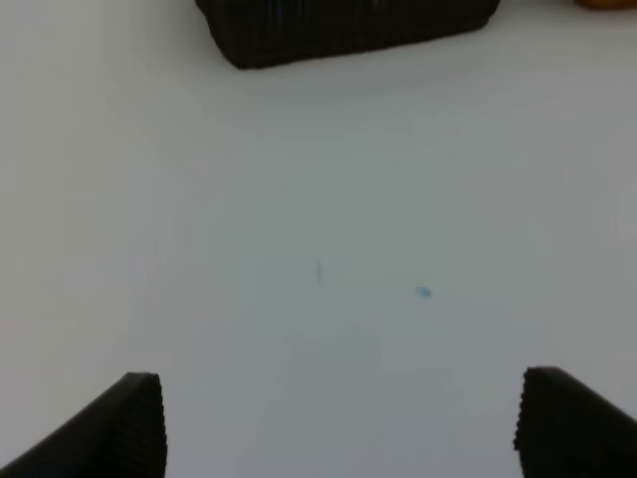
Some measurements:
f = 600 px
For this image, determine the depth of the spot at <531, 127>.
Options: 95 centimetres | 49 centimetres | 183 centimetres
49 centimetres
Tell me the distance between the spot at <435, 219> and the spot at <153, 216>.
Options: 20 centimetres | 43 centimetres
20 centimetres
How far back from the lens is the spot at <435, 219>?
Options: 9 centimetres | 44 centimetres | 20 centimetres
44 centimetres
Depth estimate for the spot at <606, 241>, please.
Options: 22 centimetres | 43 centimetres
43 centimetres
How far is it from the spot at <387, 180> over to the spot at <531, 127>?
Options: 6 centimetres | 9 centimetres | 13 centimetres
13 centimetres
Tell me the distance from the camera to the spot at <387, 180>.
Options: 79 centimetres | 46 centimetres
46 centimetres
